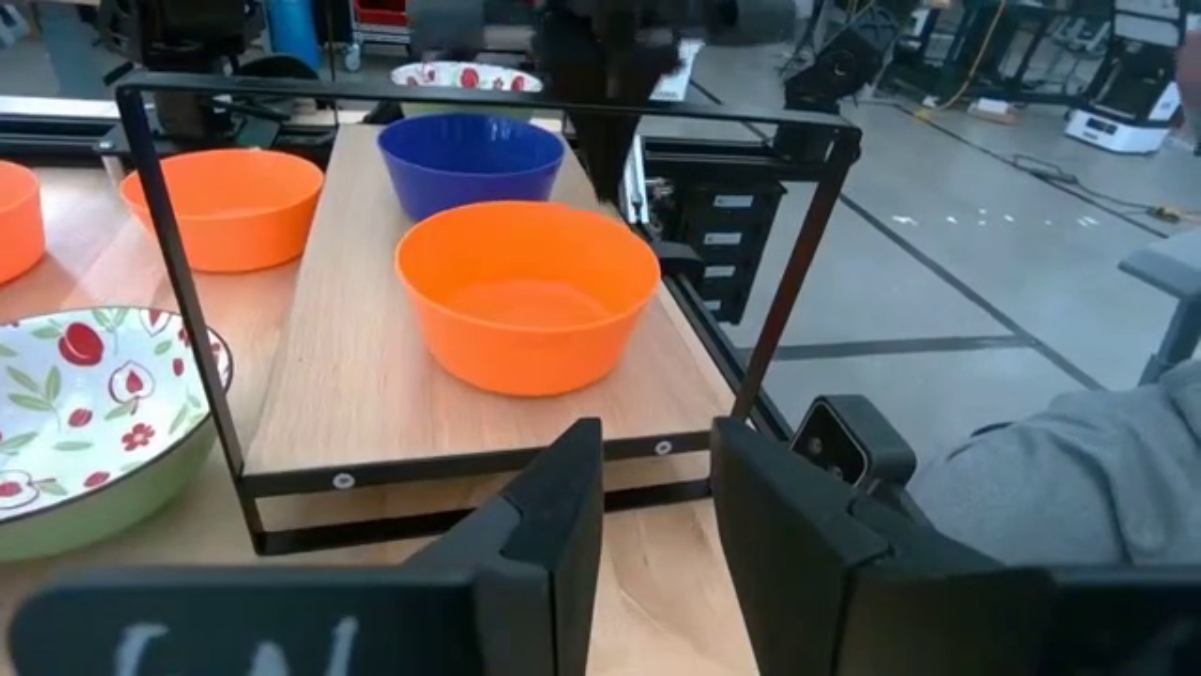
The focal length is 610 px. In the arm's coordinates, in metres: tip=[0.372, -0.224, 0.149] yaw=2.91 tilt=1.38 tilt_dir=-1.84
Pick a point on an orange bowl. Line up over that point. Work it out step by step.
Orange bowl: pixel (528, 273)
Where the gripper would land: below the picture
Gap right in the picture ≈ -0.041 m
Gap up in the picture ≈ 0.218 m
Picture right, in the arm's axes = (cos(yaw), sin(yaw)) = (cos(2.91), sin(2.91)) = (-0.973, 0.230)
Picture up, in the arm's axes = (-sin(yaw), cos(yaw)) = (-0.230, -0.973)
Move = gap right × picture right + gap up × picture up = -0.041 × (-0.973, 0.230) + 0.218 × (-0.230, -0.973) = (-0.010, -0.222) m
Target = tip + move = (0.372, -0.224) + (-0.010, -0.222) = (0.362, -0.446) m
Length of the move = √((-0.010)² + (-0.222)²) = 0.222 m
Lined up already (within 0.02 m)? 0.222 ≥ 0.02, so no
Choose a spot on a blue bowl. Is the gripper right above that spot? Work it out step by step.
Blue bowl: pixel (464, 158)
Where the gripper would land: below the picture
Gap right in the picture ≈ -0.105 m
Gap up in the picture ≈ 0.364 m
Picture right, in the arm's axes = (cos(yaw), sin(yaw)) = (cos(2.91), sin(2.91)) = (-0.973, 0.230)
Picture up, in the arm's axes = (-sin(yaw), cos(yaw)) = (-0.230, -0.973)
Move = gap right × picture right + gap up × picture up = -0.105 × (-0.973, 0.230) + 0.364 × (-0.230, -0.973) = (0.018, -0.378) m
Target = tip + move = (0.372, -0.224) + (0.018, -0.378) = (0.390, -0.602) m
Length of the move = √(0.018² + (-0.378)²) = 0.378 m
Lined up (within 0.02 m)? 0.378 ≥ 0.02, so no
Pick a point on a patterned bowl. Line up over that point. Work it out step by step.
Patterned bowl: pixel (106, 425)
Where the gripper would land: below the picture
Gap right in the picture ≈ -0.215 m
Gap up in the picture ≈ 0.126 m
Picture right, in the arm's axes = (cos(yaw), sin(yaw)) = (cos(2.91), sin(2.91)) = (-0.973, 0.230)
Picture up, in the arm's axes = (-sin(yaw), cos(yaw)) = (-0.230, -0.973)
Move = gap right × picture right + gap up × picture up = -0.215 × (-0.973, 0.230) + 0.126 × (-0.230, -0.973) = (0.180, -0.172) m
Target = tip + move = (0.372, -0.224) + (0.180, -0.172) = (0.552, -0.396) m
Length of the move = √(0.180² + (-0.172)²) = 0.249 m
Lined up already (within 0.02 m)? 0.249 ≥ 0.02, so no
